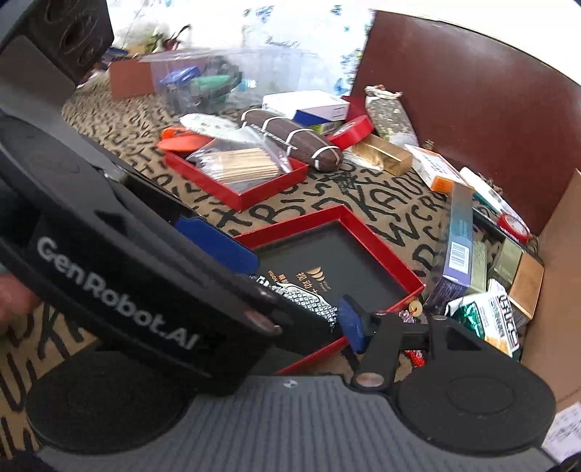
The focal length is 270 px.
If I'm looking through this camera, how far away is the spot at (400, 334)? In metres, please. Around 0.080 metres.
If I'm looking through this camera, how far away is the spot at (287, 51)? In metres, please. Around 0.424 metres.
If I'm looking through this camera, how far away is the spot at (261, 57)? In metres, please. Around 0.395 metres.
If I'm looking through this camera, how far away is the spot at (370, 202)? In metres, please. Around 0.264 metres.
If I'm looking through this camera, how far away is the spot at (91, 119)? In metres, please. Around 0.398 metres.
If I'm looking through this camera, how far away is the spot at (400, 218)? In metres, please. Around 0.245 metres.
